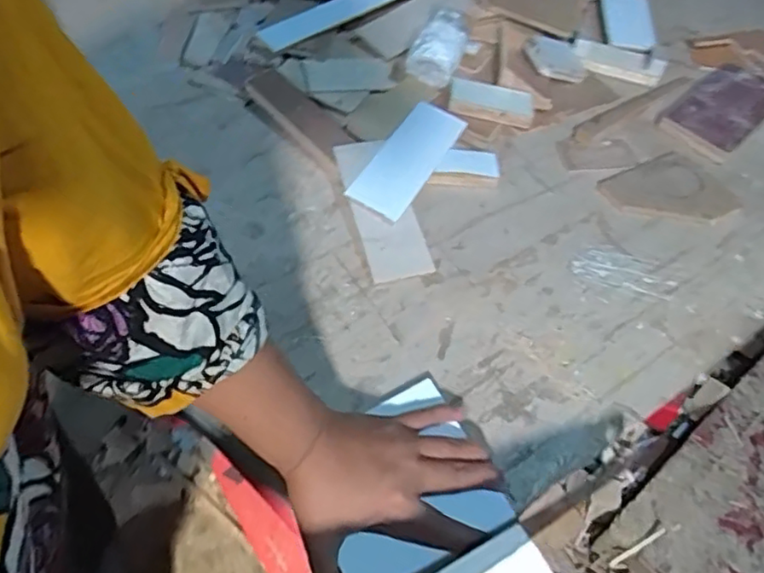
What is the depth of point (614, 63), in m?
0.829
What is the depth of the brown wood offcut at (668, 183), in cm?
69.0
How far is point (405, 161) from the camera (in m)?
0.676
